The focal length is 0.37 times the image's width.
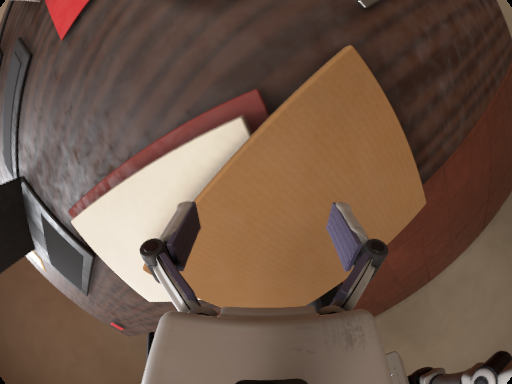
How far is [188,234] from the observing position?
11.4 cm

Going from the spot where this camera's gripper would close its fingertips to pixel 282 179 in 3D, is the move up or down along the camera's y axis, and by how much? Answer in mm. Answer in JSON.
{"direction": "up", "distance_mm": 32}

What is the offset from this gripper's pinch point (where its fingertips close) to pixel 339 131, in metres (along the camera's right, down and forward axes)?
(0.094, -0.089, 0.069)

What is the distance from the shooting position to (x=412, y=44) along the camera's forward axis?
0.522ft

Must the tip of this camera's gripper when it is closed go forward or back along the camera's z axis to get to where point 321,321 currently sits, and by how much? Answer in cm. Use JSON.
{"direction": "back", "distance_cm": 9.0}

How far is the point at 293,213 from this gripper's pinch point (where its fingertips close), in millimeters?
122

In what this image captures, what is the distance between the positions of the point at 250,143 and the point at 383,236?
30.1 cm

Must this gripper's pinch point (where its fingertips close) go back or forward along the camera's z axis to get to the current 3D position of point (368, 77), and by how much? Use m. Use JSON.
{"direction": "forward", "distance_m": 0.040}

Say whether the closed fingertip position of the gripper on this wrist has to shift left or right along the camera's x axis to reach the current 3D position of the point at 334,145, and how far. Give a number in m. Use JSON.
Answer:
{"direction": "right", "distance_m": 0.089}

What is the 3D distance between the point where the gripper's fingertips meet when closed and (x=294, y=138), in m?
0.109

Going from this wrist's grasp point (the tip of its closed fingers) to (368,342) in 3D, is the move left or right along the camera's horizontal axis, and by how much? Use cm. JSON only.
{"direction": "right", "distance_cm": 2.6}

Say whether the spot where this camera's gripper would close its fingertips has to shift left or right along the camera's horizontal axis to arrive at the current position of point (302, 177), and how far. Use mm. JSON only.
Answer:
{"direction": "right", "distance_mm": 51}

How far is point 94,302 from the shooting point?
2.226ft

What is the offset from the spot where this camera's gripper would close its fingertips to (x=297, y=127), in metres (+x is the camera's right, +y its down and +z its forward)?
(0.040, -0.088, 0.063)

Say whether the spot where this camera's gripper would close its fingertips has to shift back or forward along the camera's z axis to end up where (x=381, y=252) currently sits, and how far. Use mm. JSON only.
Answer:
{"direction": "back", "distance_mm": 53}

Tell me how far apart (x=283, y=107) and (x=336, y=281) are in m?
0.345

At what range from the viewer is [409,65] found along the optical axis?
0.179 metres

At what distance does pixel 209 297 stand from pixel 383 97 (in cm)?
43.3

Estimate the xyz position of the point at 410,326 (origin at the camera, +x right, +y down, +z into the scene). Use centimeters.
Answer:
(242.6, 211.2, 173.3)

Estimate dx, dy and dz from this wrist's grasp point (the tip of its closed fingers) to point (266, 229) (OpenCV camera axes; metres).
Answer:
(0.008, 0.034, 0.121)
